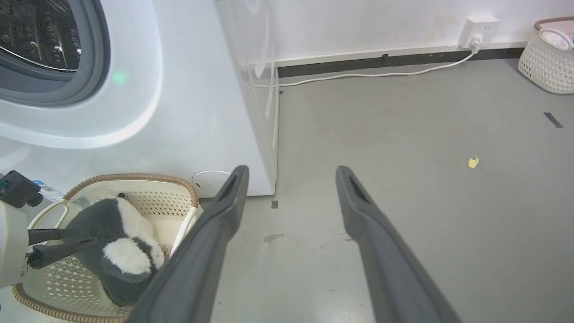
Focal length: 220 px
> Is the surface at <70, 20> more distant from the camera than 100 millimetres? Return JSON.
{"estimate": true}
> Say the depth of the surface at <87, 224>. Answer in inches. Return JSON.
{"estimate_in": 15.7}
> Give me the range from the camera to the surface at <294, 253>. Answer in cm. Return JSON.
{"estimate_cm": 46.6}
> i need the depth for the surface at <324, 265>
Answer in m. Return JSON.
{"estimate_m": 0.445}
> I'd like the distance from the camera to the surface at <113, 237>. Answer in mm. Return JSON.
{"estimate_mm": 390}
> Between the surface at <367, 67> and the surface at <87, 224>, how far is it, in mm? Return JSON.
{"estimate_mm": 920}
